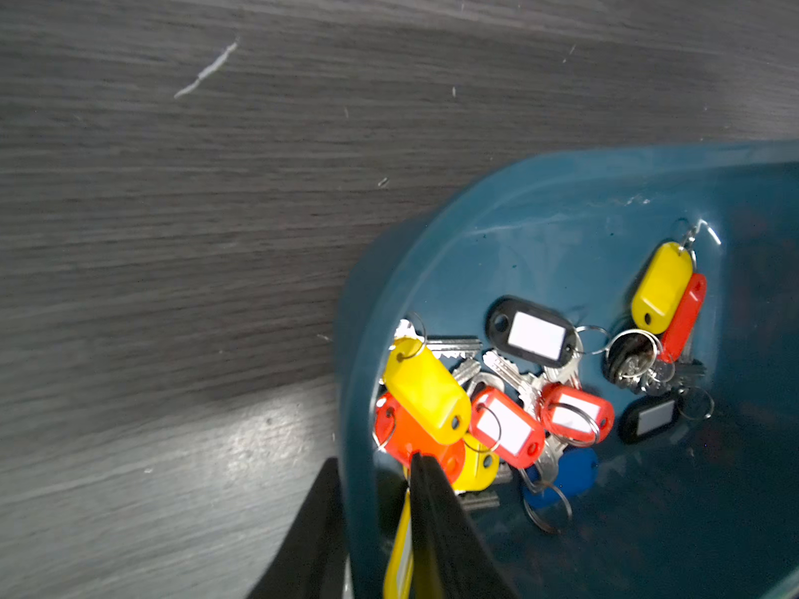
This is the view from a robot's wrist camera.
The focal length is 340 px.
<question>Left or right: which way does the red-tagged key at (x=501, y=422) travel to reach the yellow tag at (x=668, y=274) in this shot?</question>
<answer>right</answer>
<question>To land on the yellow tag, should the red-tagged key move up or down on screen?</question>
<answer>up</answer>
